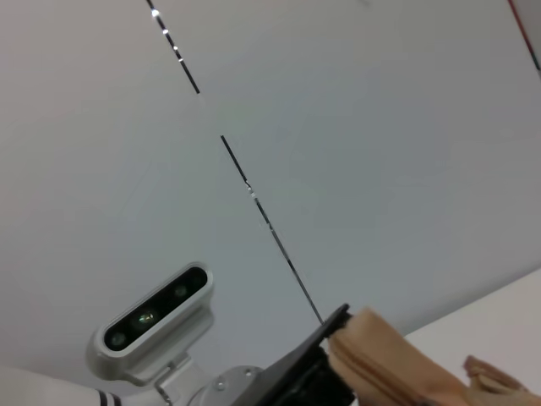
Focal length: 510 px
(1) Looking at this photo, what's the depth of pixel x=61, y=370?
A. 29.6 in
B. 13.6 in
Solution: A. 29.6 in
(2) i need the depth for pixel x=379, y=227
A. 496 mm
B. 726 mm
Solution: B. 726 mm
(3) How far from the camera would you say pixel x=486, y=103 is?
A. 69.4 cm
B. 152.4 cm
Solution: A. 69.4 cm
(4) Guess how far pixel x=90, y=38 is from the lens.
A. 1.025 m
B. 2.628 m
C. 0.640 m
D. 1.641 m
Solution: C. 0.640 m
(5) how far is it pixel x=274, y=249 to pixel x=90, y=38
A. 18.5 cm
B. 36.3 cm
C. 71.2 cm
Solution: B. 36.3 cm
